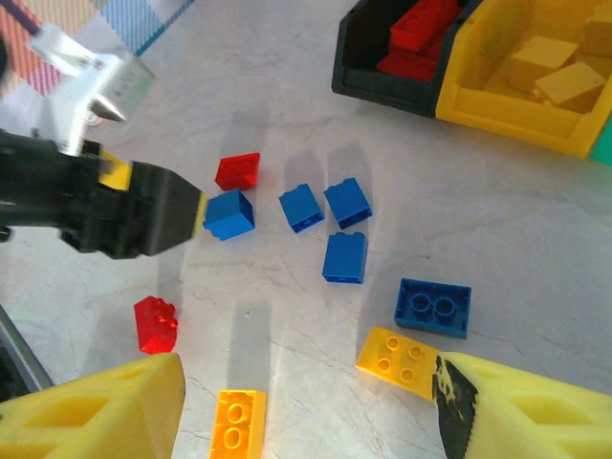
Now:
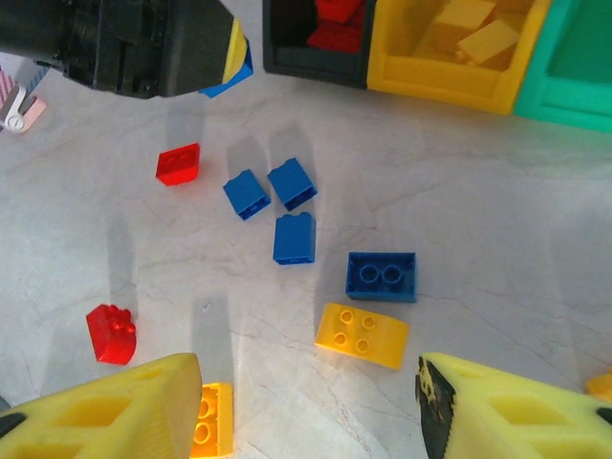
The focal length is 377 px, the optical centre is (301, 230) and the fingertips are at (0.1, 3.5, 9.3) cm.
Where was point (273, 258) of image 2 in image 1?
[322, 274]
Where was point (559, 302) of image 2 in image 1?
out of view
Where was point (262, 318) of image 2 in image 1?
[304, 333]
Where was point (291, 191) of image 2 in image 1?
[346, 210]
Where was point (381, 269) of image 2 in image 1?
[433, 300]
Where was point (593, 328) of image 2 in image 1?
out of view
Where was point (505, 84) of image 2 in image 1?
[584, 127]
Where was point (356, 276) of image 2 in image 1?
[406, 303]
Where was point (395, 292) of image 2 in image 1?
[446, 325]
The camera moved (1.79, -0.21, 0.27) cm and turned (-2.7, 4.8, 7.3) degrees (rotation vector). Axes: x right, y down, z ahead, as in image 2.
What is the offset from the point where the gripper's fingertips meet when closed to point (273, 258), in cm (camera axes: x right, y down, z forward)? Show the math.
Same point in image 1: (322, 274)
Lens distortion: small
Corrected for the turn = (322, 274) rotated by (2.7, -4.8, -7.3) degrees = (295, 255)
Disparity in x = 295 - 273 = 22 px
Pixels from centre = 295 - 301 = -6 px
Depth = (focal length × move right - pixels from centre × move ahead) / disparity = (377 × 1.79 - (-6) × 0.27) / 22 = (674.83 - (-1.62)) / 22 = 676.45 / 22 = 30.7 cm
Right of the camera = (x - centre x) × depth / focal length = (273 - 301) × 30.7 / 377 = -2.3 cm
Down from the camera = (y - centre y) × depth / focal length = (258 - 230) × 30.7 / 377 = 2.3 cm
From the fingertips = (right, down, depth) - fingertips = (-2.3, 2.3, 30.7) - (0.1, 3.5, 9.3) = (-2.4, -1.2, 21.4) cm
Would the fingertips close on that exact spot? no
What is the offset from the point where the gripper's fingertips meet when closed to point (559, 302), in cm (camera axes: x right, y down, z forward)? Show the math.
Same point in image 1: out of view, so can't triangulate
Depth by eye ≈ 24.1 cm
Right of the camera ≈ 16.7 cm
Down from the camera ≈ 4.7 cm
From the fingertips = (right, down, depth) - fingertips = (16.7, 4.7, 24.1) - (0.1, 3.5, 9.3) = (16.6, 1.2, 14.8) cm
Would the fingertips close on that exact spot? no
